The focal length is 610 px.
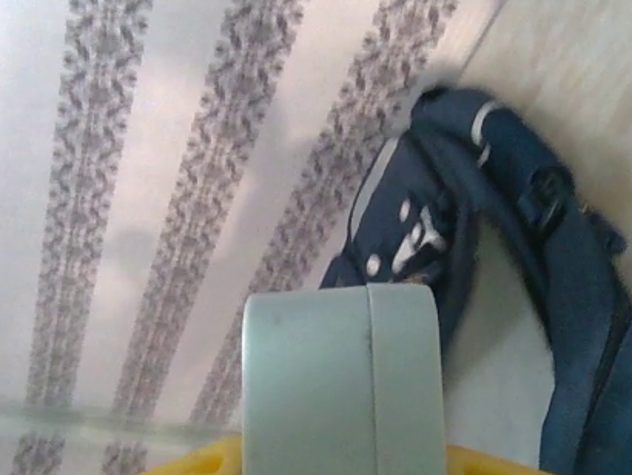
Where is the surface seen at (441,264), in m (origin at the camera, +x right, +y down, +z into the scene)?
(0.094, 0.020, 0.453)

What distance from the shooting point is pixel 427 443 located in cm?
7.5

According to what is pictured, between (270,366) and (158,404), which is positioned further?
(158,404)

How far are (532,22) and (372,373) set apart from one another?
0.505 m

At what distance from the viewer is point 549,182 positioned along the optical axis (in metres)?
0.377

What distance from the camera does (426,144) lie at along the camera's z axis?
50.7 cm

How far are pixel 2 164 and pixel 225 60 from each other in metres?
0.282

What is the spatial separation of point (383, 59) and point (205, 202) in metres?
0.268

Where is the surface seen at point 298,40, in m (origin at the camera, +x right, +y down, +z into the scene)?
(-0.017, -0.190, 0.589)

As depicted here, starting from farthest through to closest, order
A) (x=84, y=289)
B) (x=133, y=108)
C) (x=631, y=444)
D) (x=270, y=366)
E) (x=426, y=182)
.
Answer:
(x=84, y=289), (x=133, y=108), (x=426, y=182), (x=631, y=444), (x=270, y=366)

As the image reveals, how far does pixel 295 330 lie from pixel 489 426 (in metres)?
0.399

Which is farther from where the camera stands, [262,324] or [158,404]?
[158,404]

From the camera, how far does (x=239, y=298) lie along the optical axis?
84.9 cm

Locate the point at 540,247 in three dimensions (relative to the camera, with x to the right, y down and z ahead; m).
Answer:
(0.137, 0.006, 0.366)

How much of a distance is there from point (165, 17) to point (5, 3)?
0.141 meters

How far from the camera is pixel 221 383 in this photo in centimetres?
99.1

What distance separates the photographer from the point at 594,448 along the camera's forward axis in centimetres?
29.2

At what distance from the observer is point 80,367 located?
941 millimetres

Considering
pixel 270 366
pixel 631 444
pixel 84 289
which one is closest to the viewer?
pixel 270 366

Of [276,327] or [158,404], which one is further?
[158,404]

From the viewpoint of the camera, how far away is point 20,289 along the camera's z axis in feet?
2.668

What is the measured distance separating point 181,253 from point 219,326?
154 mm

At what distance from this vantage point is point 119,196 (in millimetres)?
713
